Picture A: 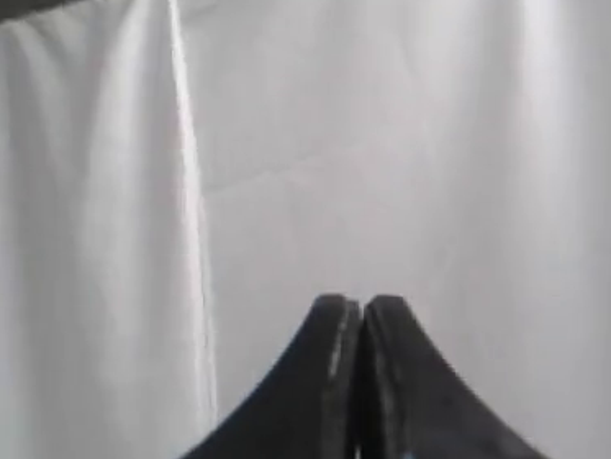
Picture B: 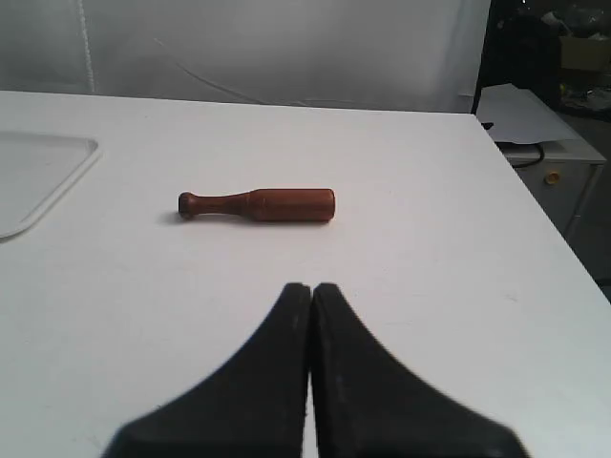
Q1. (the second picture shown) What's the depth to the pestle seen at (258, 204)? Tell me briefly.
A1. 17.4 in from the camera.

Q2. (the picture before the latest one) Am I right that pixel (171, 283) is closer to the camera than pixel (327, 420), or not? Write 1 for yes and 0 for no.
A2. 0

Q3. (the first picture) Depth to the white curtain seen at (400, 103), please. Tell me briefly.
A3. 33.9 in, roughly.

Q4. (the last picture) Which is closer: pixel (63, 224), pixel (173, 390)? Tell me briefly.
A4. Going with pixel (173, 390).

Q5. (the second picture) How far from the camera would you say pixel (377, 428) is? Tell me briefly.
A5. 2.2 in, roughly.

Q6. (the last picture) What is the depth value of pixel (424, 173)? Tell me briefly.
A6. Approximately 22.0 in.

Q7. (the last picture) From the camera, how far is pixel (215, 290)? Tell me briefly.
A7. Close to 14.8 in.

